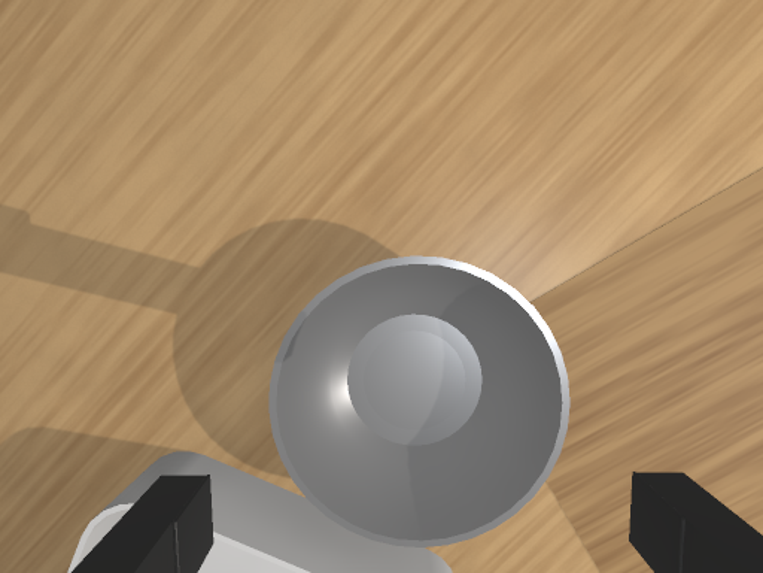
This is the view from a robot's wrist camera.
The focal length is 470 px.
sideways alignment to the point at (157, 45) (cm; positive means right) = -10.9
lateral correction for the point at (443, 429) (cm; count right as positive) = 1.9
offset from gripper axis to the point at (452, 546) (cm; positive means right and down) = [2.5, 8.6]
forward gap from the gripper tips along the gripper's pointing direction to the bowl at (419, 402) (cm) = 10.4
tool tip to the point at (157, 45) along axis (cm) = 11.2
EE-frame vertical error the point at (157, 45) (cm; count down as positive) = -14.8
